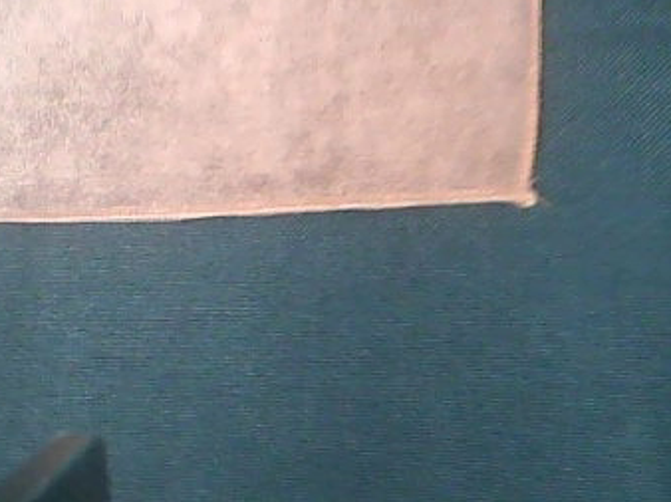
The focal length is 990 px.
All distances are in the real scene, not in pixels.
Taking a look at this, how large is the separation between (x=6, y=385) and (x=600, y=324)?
234 millimetres

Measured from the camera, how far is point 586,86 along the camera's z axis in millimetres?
366

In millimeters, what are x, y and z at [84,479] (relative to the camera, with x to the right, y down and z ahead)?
(-27, 25, 111)

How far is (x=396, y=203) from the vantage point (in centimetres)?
37.6

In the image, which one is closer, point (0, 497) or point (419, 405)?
point (0, 497)

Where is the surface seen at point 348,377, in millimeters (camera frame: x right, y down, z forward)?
(5, 46, 360)

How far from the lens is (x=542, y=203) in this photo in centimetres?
35.7

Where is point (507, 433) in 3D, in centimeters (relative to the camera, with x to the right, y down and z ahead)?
(5.8, 6.2, 33.5)

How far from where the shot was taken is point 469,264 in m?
0.359

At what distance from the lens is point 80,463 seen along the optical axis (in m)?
0.109

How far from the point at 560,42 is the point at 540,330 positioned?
0.113 meters

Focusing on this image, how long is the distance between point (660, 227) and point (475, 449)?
0.100 metres

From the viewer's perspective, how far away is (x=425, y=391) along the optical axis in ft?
1.145

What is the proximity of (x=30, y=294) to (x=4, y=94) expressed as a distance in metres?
0.099

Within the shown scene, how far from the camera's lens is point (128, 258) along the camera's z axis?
40.6 centimetres

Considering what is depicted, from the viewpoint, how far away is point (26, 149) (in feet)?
1.445

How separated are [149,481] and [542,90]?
207 millimetres

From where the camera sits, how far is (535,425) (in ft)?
1.092

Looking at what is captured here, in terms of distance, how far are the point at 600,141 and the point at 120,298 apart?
19.6cm

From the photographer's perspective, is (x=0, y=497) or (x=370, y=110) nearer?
(x=0, y=497)
